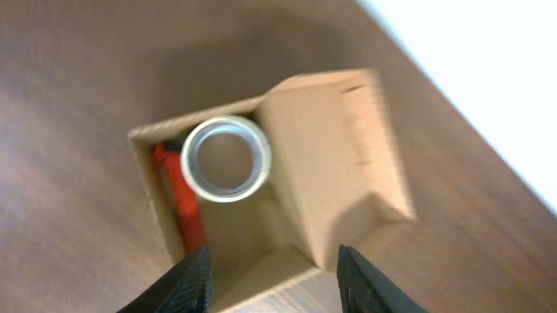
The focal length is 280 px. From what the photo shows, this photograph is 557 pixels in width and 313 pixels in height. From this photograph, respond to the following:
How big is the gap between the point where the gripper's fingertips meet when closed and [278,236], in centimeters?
30.2

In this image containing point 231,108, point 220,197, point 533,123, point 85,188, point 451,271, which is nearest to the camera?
point 231,108

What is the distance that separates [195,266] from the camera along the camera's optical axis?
7.7 cm

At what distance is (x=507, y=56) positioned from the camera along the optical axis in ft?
1.165

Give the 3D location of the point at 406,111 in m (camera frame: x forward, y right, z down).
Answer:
(0.447, 0.208, -0.070)

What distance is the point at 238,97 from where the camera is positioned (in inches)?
15.01

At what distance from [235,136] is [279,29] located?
0.166 meters

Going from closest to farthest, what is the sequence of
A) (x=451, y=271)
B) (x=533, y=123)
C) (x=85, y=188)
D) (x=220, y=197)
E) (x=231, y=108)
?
(x=231, y=108)
(x=220, y=197)
(x=85, y=188)
(x=533, y=123)
(x=451, y=271)

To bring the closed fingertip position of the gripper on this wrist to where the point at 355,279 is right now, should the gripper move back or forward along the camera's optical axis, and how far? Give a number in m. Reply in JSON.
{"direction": "back", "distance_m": 0.019}

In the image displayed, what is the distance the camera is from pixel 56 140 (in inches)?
12.83

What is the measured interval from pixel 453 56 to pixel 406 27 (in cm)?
8.1

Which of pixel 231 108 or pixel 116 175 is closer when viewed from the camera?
pixel 231 108

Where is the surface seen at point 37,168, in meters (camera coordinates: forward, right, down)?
(0.320, -0.273, 0.014)

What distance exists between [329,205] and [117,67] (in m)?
0.305

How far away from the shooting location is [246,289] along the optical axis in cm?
30.5

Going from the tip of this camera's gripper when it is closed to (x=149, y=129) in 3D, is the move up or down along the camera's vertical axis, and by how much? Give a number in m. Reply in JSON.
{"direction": "up", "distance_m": 0.059}

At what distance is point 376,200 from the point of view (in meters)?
0.369

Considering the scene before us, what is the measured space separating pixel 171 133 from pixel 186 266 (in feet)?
0.838

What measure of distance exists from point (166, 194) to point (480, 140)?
512 millimetres

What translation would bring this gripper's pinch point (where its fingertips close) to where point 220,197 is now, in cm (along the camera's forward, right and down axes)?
(20.1, -5.8, 0.9)

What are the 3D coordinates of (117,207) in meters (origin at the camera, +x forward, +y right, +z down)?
(0.339, -0.192, 0.062)

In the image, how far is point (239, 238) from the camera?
374mm

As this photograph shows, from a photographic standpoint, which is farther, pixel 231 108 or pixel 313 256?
pixel 313 256

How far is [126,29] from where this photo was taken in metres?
0.350

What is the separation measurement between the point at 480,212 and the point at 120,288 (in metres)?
0.557

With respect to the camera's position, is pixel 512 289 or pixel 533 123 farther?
pixel 512 289

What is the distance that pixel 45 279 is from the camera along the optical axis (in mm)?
318
